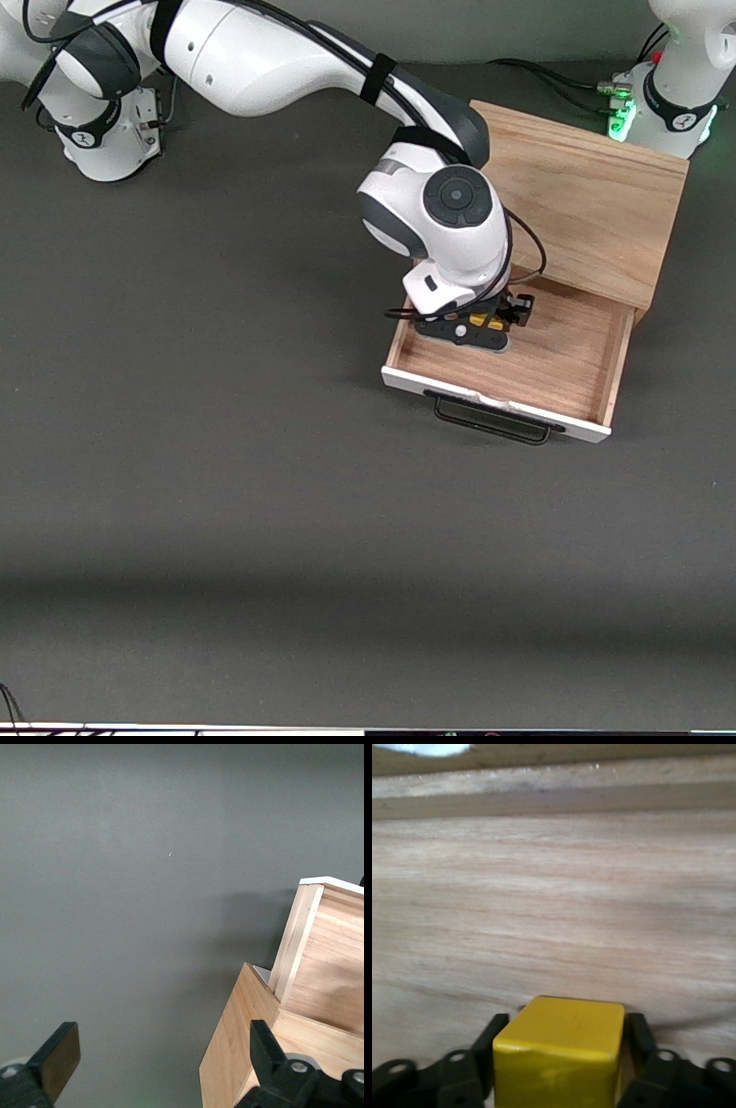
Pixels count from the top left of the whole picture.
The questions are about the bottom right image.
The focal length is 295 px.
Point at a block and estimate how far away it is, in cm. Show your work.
Location: (559, 1048)
Edges: (492, 1051), (621, 1051)
Apparent size = 621 − 492 = 129 px
Actual size ≈ 5.0 cm
Distance from the camera = focal length × actual size / apparent size = 295 × 5.0 / 129 = 11.4 cm
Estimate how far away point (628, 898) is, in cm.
14.7
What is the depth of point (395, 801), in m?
0.14
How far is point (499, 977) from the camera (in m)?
0.17
